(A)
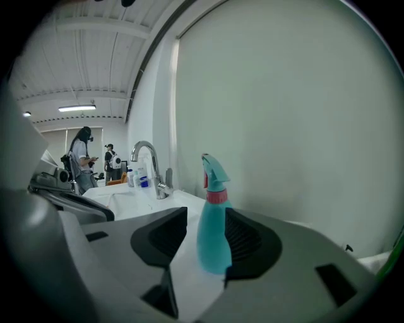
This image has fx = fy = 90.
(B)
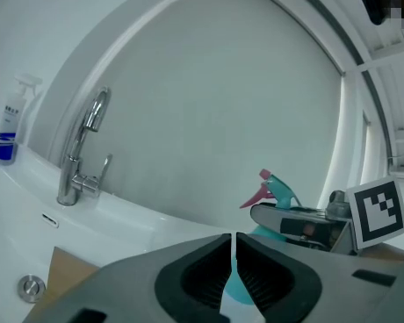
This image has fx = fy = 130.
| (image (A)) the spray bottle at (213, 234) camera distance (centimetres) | 11.9 |
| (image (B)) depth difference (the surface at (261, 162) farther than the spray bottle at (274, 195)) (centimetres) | 45.9 |
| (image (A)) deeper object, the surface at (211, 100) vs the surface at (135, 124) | surface at (135, 124) |
